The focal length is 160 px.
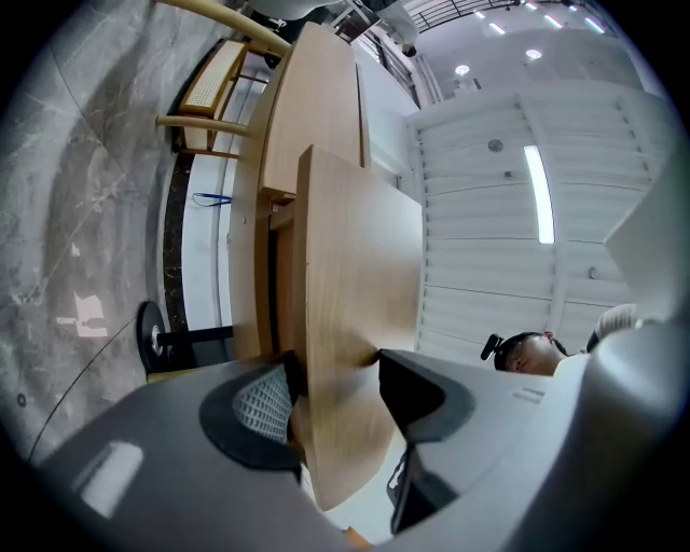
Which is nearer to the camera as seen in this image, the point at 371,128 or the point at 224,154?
the point at 224,154

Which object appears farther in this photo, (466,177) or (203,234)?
(466,177)

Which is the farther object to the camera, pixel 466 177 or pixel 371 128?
pixel 466 177

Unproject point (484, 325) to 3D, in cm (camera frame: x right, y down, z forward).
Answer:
(204.5, 74.6, 184.8)

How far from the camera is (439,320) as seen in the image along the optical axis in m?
2.350

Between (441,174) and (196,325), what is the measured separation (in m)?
3.398

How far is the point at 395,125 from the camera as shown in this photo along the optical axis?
1926mm

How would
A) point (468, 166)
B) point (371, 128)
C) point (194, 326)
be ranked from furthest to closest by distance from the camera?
point (468, 166), point (371, 128), point (194, 326)

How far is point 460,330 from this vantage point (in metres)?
2.101

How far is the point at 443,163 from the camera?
2.098 meters

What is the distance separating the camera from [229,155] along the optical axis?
632mm

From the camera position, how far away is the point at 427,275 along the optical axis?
2488 millimetres

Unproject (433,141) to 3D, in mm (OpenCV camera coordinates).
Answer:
(1591, -2293, 2150)

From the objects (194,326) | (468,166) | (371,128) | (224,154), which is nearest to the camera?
(224,154)

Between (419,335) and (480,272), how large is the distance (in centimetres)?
144.1

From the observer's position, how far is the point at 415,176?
2268 millimetres

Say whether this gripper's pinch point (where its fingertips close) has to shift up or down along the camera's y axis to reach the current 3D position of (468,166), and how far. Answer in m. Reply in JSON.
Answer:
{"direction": "up", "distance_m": 1.663}

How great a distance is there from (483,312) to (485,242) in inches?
39.05

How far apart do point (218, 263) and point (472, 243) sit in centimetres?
281.8

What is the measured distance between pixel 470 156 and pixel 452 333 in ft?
9.054

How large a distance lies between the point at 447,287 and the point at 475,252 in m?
0.658

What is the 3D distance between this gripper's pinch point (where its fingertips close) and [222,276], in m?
0.948

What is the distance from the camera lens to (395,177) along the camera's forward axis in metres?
2.337

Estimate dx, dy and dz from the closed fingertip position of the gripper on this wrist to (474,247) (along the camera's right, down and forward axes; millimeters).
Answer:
(1867, -421, 1811)

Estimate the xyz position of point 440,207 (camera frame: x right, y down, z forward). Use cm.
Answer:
(155.1, -104.5, 225.2)

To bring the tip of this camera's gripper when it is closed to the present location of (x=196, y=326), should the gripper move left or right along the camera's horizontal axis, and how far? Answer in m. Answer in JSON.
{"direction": "left", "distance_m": 0.824}

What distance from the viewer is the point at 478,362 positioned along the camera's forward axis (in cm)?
186.2
